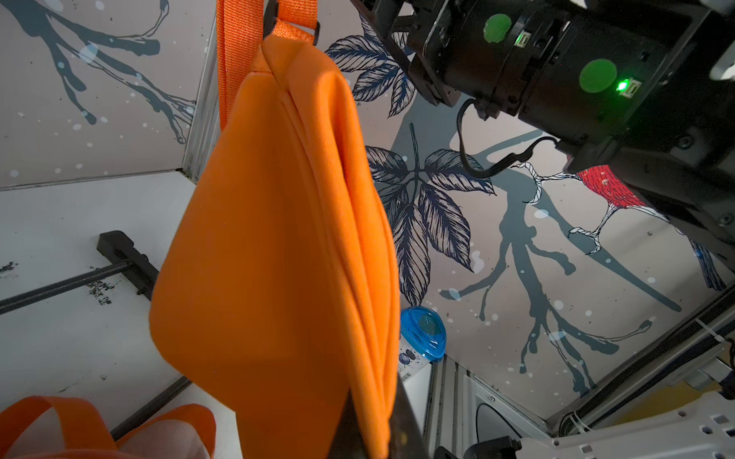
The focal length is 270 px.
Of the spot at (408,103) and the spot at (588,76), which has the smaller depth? the spot at (588,76)
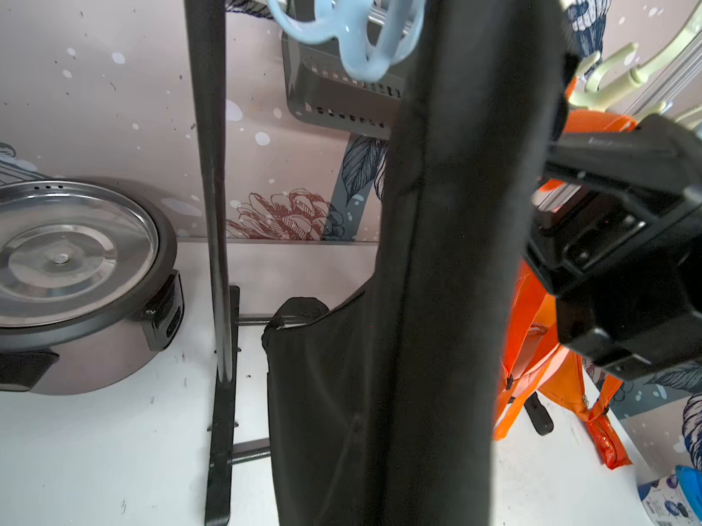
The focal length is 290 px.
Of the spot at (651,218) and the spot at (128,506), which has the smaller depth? the spot at (651,218)
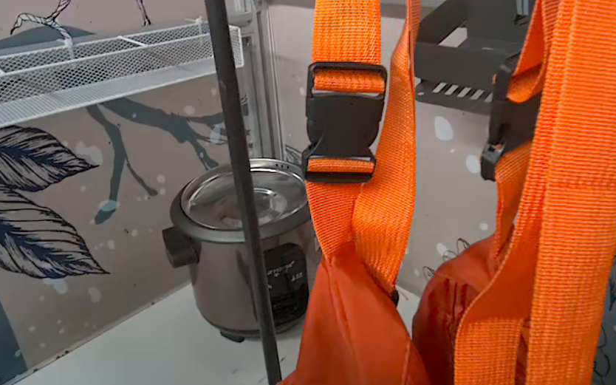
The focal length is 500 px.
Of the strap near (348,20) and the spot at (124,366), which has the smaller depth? the strap near (348,20)
